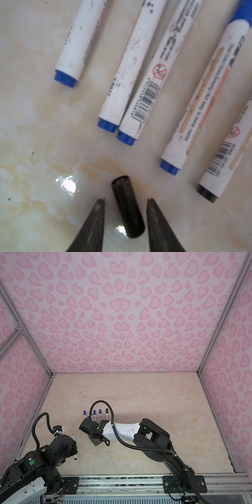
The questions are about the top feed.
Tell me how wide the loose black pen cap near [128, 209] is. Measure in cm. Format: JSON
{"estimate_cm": 1.3}

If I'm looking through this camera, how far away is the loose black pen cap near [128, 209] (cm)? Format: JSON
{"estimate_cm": 9.1}

